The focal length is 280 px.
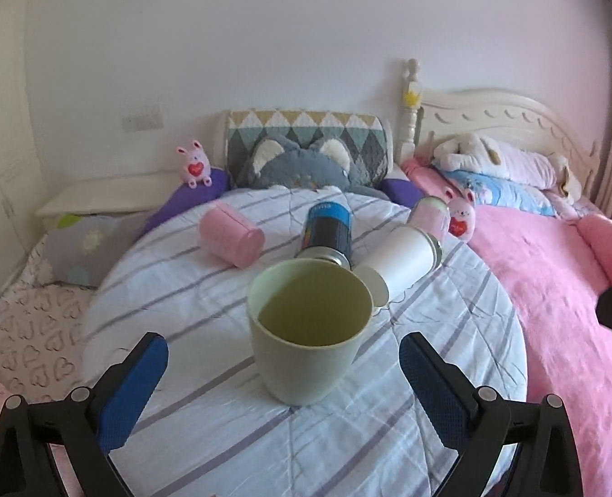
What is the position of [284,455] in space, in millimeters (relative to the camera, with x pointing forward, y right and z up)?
(165, -13, -153)

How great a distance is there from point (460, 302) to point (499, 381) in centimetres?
11.8

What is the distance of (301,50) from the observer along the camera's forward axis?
1.02m

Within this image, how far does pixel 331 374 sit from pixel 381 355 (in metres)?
0.10

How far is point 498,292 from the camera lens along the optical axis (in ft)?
1.07

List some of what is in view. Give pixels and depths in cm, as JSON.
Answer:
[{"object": "white paper cup", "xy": [401, 260], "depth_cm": 29.2}, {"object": "pale green cup", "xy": [306, 332], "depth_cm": 22.1}, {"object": "pink cup", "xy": [230, 236], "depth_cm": 32.2}, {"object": "round table", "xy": [333, 445], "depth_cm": 17.4}]

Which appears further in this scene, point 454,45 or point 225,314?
point 454,45

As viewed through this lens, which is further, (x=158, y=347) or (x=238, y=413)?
(x=238, y=413)

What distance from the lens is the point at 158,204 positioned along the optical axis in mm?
1041

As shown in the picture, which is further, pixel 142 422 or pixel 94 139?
pixel 94 139

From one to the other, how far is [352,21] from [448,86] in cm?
55.3

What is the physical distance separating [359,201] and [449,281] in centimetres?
24.9

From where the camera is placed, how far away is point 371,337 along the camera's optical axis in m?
0.27

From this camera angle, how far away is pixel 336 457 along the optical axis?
165 millimetres

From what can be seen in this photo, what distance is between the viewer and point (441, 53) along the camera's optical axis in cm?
98.4

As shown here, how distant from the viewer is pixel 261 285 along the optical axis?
18.4cm

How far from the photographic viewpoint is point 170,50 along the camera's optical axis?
0.97 meters

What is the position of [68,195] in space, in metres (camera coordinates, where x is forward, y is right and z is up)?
(1.151, -1.353, 0.319)
